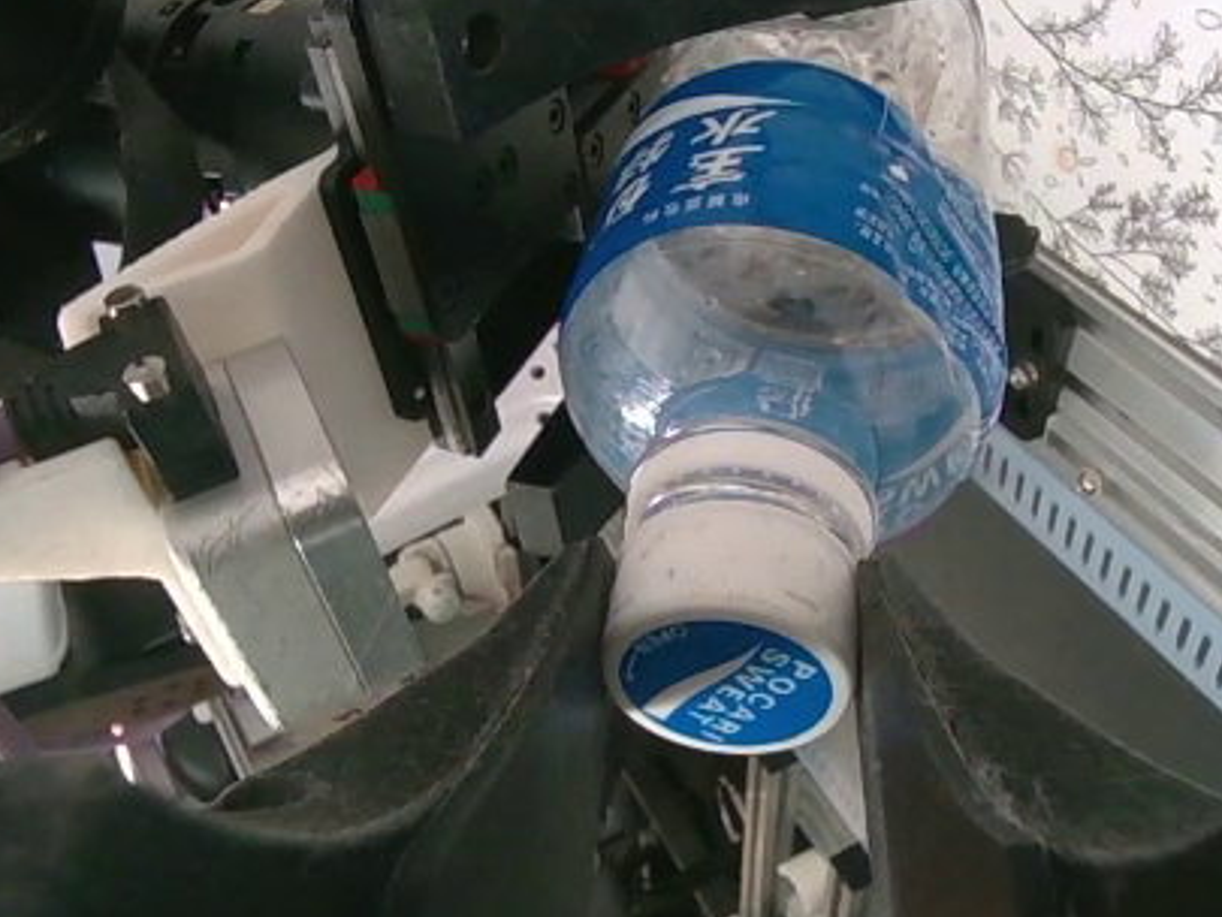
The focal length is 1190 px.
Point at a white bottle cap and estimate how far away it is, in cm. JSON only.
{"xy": [731, 613], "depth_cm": 12.4}
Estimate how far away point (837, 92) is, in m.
0.172
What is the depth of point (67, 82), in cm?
20.5
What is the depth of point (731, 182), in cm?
15.7
